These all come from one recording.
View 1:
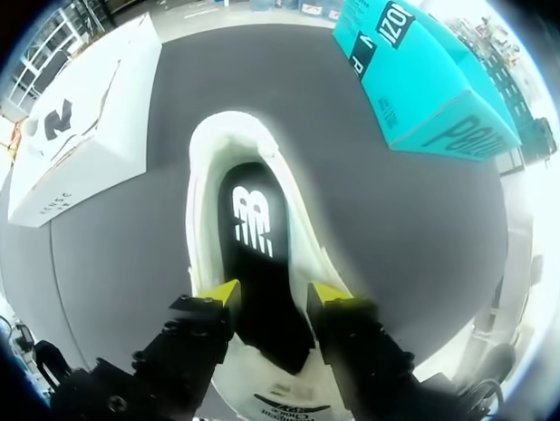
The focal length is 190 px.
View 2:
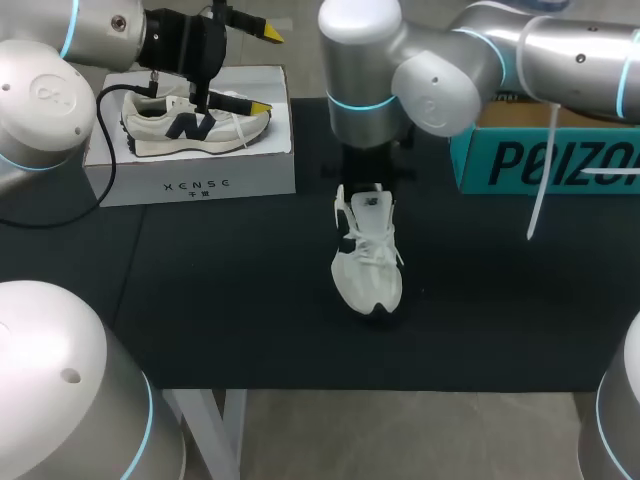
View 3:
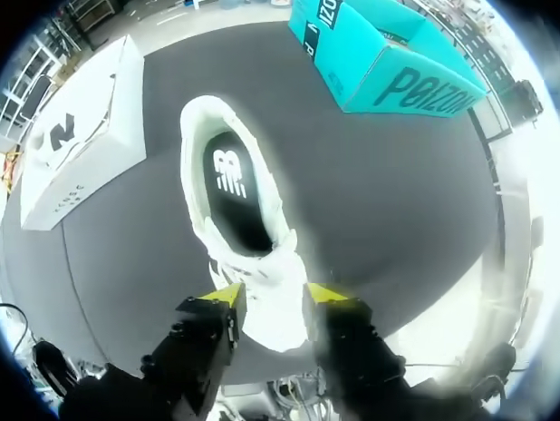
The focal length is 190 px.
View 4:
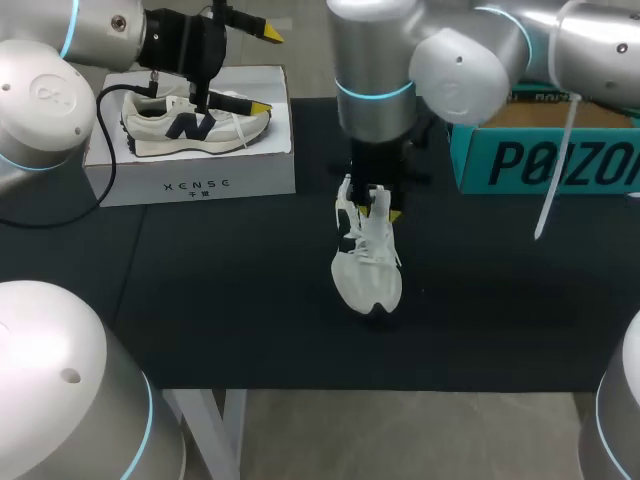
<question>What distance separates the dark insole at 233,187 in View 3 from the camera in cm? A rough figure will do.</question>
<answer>21cm.</answer>
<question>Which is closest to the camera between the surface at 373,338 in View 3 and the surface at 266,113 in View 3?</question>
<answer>The surface at 373,338 in View 3.</answer>
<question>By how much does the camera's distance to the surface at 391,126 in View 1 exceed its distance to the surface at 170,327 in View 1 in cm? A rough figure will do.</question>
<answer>14cm.</answer>
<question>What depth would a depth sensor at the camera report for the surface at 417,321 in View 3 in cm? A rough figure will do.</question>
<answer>26cm.</answer>
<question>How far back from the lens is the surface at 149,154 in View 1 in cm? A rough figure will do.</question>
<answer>19cm.</answer>
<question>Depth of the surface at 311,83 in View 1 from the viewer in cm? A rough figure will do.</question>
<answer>23cm.</answer>
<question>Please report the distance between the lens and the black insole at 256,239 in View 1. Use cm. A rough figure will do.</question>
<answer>15cm.</answer>
